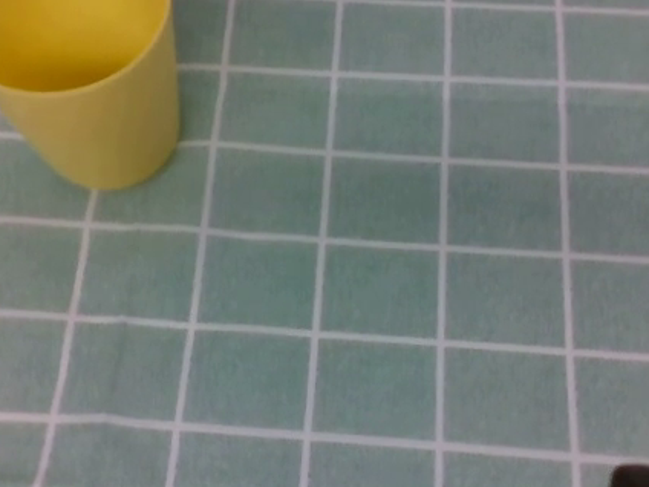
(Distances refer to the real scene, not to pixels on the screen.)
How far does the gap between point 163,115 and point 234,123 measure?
0.05 metres

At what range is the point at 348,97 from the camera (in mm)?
407

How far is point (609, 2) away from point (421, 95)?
0.10m

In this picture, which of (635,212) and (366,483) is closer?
(366,483)

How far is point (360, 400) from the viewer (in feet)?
1.15

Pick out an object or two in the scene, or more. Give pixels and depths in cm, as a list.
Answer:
- yellow cup (68, 42): 38.1 cm

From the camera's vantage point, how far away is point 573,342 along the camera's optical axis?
1.192ft

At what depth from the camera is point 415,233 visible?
38.1cm

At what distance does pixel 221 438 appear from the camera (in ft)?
1.13

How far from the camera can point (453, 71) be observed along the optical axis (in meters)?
0.41

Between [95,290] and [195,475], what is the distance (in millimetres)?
85

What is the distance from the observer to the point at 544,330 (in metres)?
0.36

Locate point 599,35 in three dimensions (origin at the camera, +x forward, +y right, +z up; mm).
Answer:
(424, 123, 93)

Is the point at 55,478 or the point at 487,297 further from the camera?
the point at 487,297

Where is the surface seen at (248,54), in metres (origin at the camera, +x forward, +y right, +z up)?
(0.415, -0.034, 0.084)

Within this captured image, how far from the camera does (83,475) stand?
338 mm

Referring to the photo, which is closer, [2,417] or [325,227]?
[2,417]
